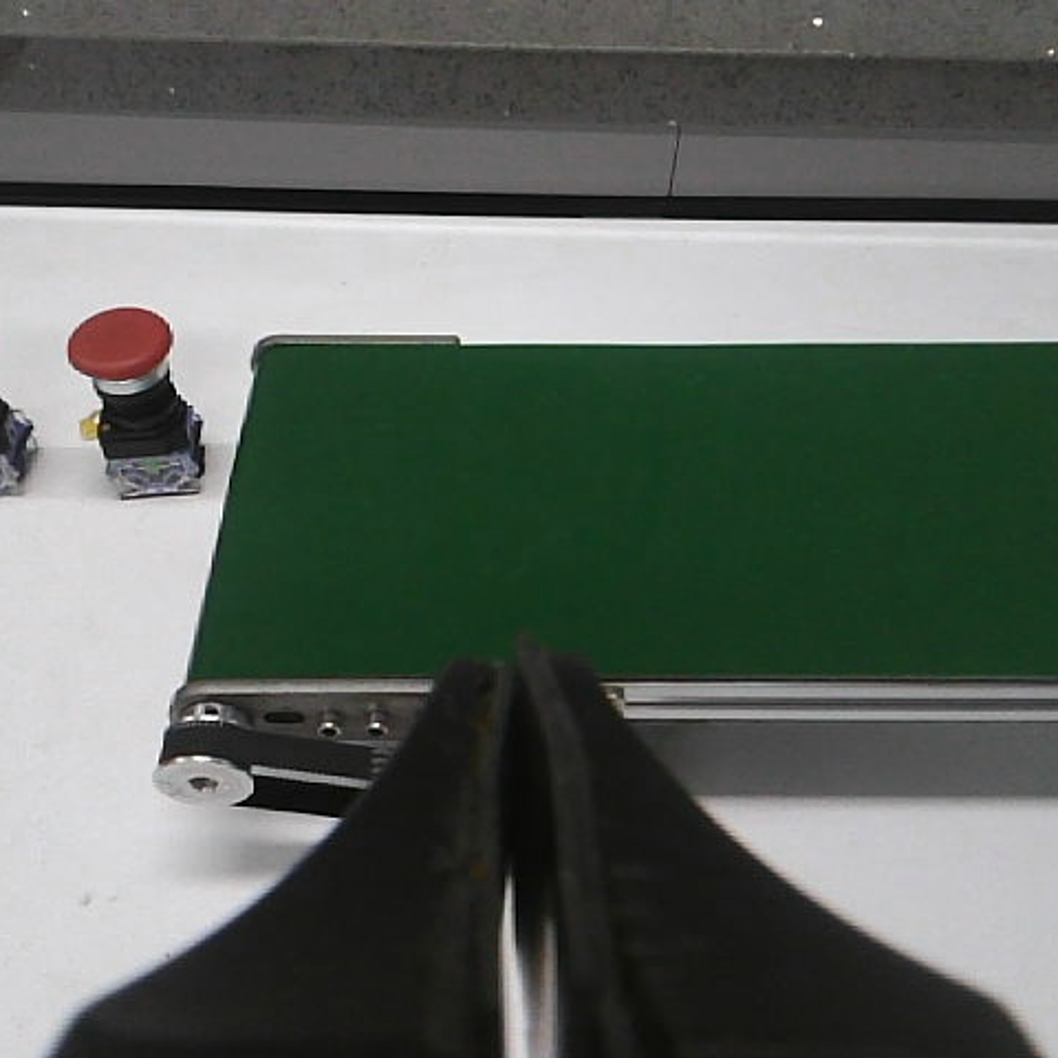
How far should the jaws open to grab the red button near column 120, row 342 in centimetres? 3.7
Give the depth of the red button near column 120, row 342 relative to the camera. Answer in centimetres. 41.1
